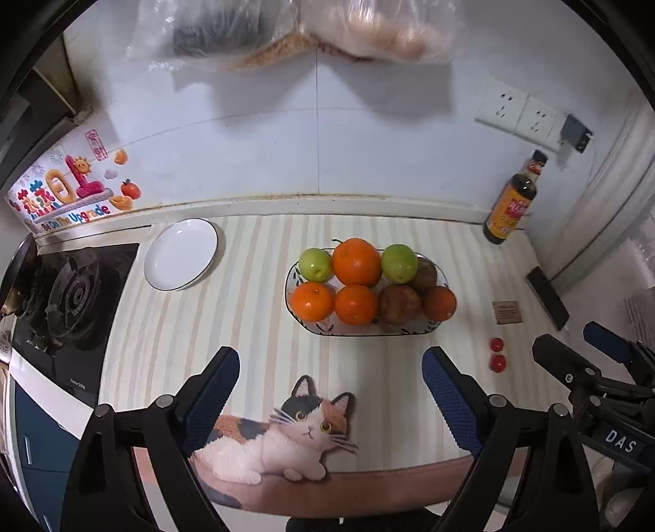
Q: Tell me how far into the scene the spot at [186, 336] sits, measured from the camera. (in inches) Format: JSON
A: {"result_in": 14.7}
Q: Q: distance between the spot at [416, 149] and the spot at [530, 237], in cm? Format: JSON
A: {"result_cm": 43.3}
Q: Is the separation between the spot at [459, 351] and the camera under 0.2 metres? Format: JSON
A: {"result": false}
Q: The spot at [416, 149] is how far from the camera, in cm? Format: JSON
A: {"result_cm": 37.8}
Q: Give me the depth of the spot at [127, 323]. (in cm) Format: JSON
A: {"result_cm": 37.4}
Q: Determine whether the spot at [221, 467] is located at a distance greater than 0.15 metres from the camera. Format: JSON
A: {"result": true}
